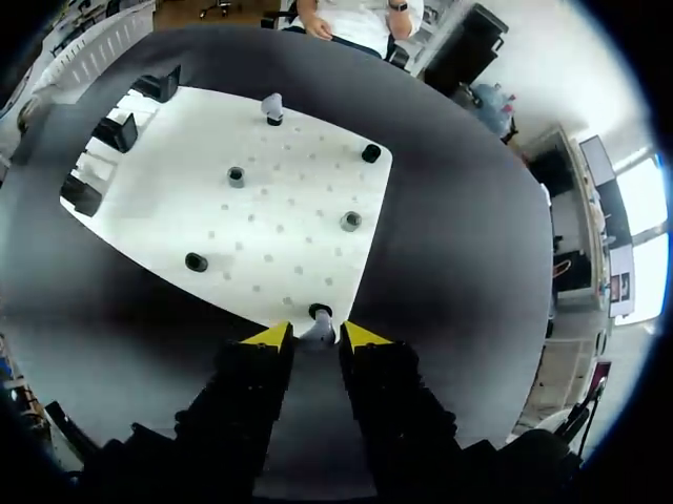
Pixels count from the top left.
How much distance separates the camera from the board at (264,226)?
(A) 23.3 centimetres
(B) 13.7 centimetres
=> B
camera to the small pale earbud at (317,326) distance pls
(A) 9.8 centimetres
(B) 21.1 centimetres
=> A
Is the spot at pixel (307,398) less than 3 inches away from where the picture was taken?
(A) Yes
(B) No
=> B
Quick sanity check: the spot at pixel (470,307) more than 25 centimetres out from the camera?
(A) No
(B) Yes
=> A
